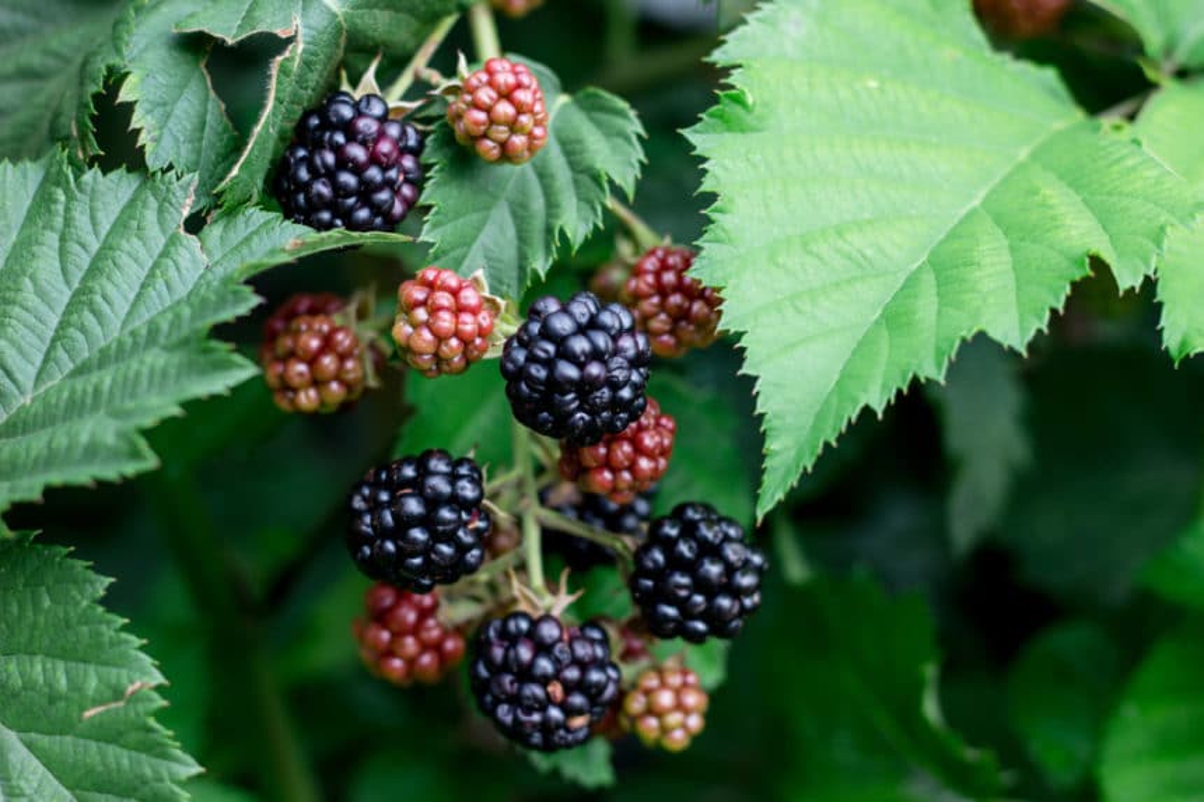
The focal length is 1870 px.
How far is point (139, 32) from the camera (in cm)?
26.5
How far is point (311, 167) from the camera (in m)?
0.258
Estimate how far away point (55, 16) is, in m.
0.293
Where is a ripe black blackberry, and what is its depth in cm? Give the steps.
Position in the image: (577, 368)
Edge pixels: (556, 298), (597, 441)
Size in pixels = sqrt((597 - 556)^2 + (441 - 298)^2) = 149 px
Real size: about 2.0 cm
Depth = focal length * real size / size in pixels = 1870 * 2.0 / 149 = 25.1 cm
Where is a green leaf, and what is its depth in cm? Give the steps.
Position in the image: (531, 191)
Edge pixels: (433, 261), (634, 115)
Size in pixels = sqrt((634 - 433)^2 + (261 - 115)^2) = 248 px
Real size: about 3.6 cm
Depth = focal length * real size / size in pixels = 1870 * 3.6 / 248 = 27.1 cm
